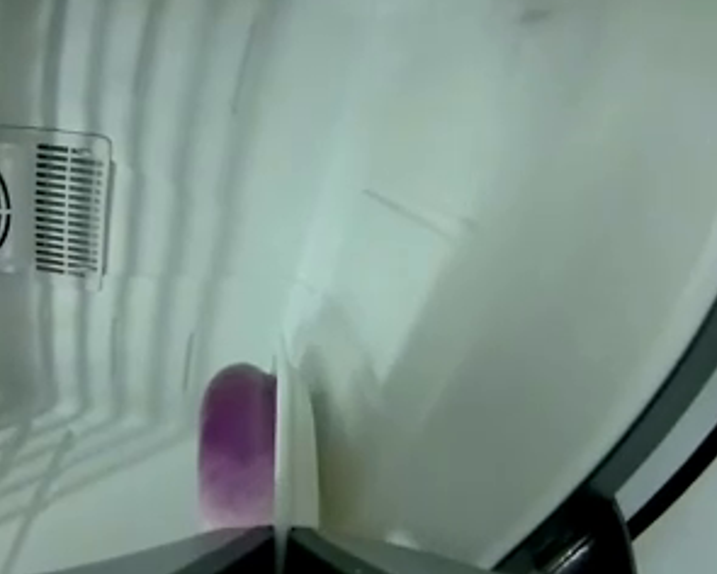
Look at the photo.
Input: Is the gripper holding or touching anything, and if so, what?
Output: A thin white piece, seen edge-on
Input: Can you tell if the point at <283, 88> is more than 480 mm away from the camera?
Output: No
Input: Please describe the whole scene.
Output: The view shows a smooth, pale interior with ridged walls and a slotted grille on the left. Near the bottom, a rounded purple object sits beside a thin white piece at the tips of a dark gripper. A dark curved edge runs along the lower right.
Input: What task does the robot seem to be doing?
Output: It seems to be handling a thin white item inside a pale, ridged compartment, though the exact goal isn't clear.
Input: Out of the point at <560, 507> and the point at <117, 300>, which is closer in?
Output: point at <560, 507>
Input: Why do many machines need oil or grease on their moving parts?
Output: Lubrication reduces friction between the parts, which limits wear and heat.
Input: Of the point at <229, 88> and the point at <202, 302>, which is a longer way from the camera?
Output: point at <202, 302>
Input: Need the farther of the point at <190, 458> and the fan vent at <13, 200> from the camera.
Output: point at <190, 458>
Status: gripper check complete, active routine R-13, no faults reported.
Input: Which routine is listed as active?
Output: R-13
